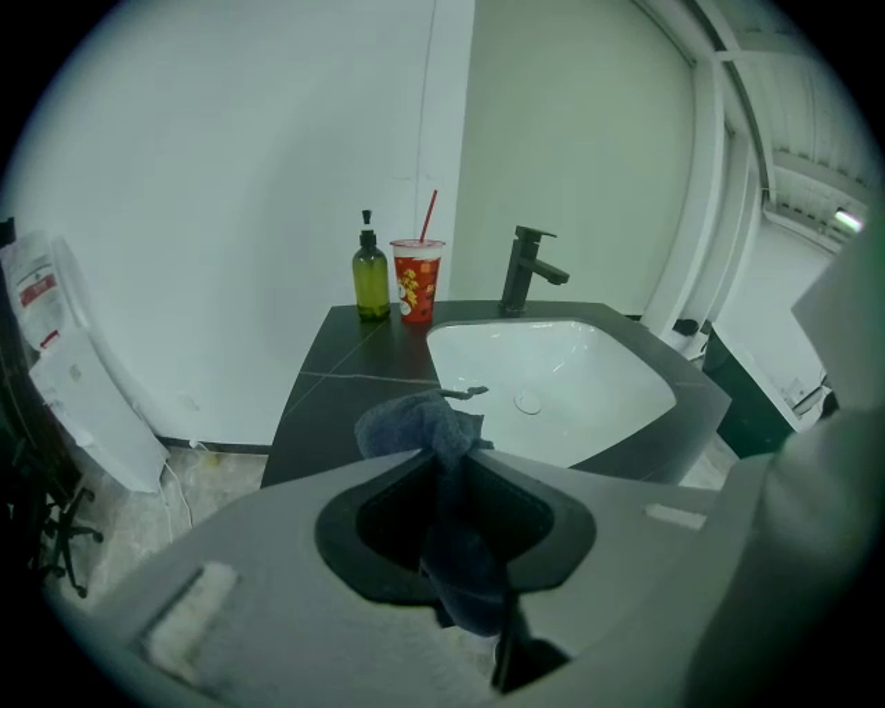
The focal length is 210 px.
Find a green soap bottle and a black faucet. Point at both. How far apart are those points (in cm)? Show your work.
Green soap bottle: at (369, 275), depth: about 31.5 cm
Black faucet: at (526, 270), depth: about 39.1 cm
Gap in the image plane: about 28.9 cm
Depth gap = 39.1 - 31.5 = 7.6 cm
Total distance = sqrt(gap in the image plane^2 + depth gap^2) = sqrt(28.9^2 + 7.6^2) = 29.9 cm
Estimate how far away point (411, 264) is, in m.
0.304
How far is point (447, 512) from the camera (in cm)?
9.5
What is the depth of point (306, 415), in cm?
19.0
